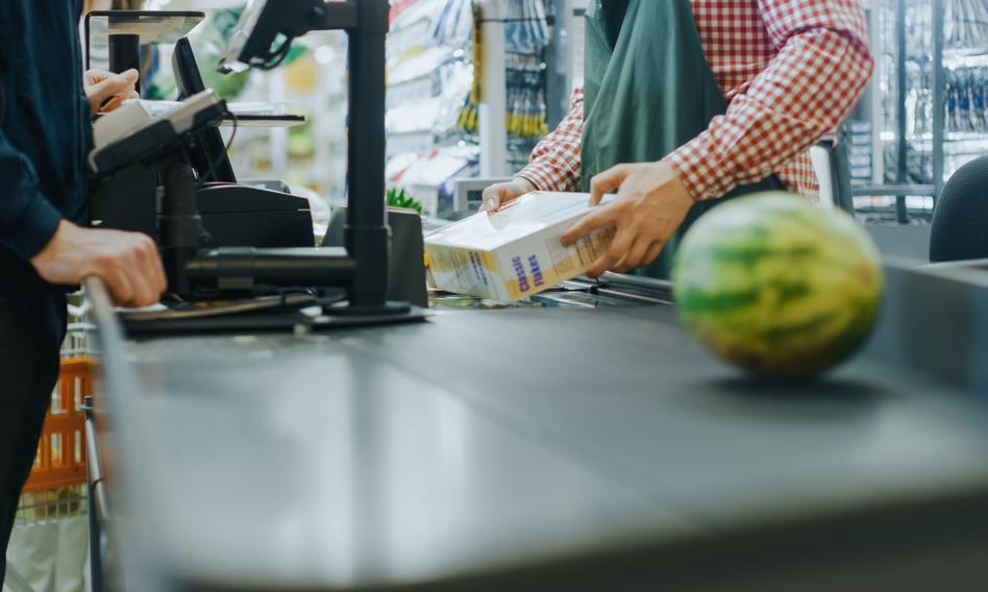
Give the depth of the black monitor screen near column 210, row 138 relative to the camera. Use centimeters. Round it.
Depth: 262 cm.
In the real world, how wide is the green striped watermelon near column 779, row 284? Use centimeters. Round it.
Maybe 21 cm.
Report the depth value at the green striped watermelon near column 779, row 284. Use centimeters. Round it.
153 cm.
